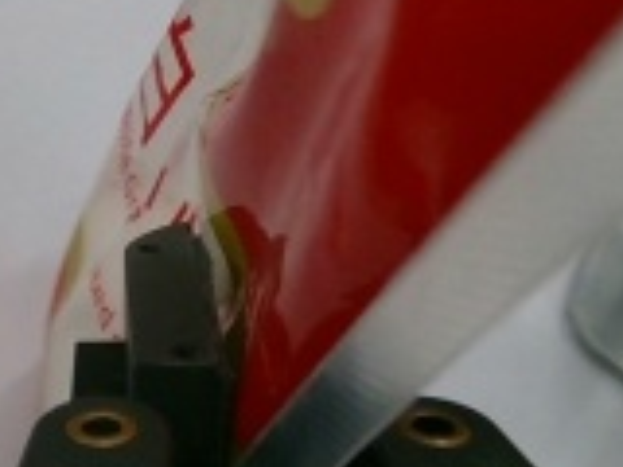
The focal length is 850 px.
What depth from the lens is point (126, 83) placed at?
0.280 meters

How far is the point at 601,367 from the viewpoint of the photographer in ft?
0.981

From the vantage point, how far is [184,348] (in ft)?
0.274

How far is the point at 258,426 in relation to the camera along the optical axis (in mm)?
80

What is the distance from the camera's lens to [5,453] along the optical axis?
19.6cm

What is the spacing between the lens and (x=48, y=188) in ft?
0.801

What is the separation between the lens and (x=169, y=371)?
0.263 feet

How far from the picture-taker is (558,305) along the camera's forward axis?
0.307 m

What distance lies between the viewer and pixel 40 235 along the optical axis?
9.22 inches
